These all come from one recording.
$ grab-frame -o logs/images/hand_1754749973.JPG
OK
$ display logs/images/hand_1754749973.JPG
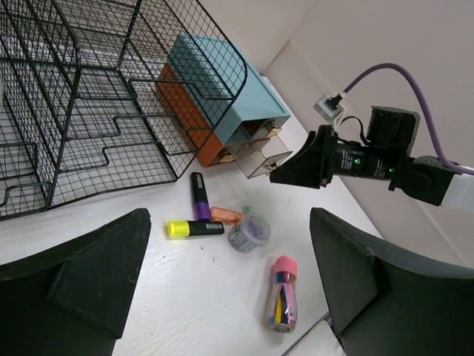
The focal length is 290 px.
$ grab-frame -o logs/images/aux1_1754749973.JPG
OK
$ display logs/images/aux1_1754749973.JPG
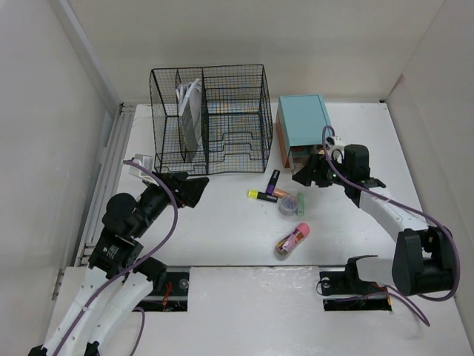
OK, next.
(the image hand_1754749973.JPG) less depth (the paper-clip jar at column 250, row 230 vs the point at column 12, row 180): the point at column 12, row 180
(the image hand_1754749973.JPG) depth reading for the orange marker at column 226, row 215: 542 mm
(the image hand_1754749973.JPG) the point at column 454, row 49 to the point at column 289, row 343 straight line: 741 mm
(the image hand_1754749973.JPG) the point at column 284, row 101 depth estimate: 992 mm
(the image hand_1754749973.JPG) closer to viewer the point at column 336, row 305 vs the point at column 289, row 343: the point at column 336, row 305
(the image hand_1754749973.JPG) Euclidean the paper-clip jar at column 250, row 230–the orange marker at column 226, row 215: 60 mm
